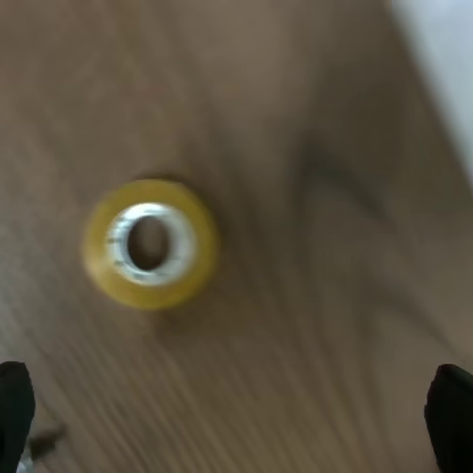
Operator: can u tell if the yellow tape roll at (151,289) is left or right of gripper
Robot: Should be left.
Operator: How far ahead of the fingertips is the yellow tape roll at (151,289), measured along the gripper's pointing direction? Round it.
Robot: Something like 9 cm.
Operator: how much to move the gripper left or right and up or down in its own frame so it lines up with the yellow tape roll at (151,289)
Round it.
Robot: It's 3 cm to the left and 3 cm down.
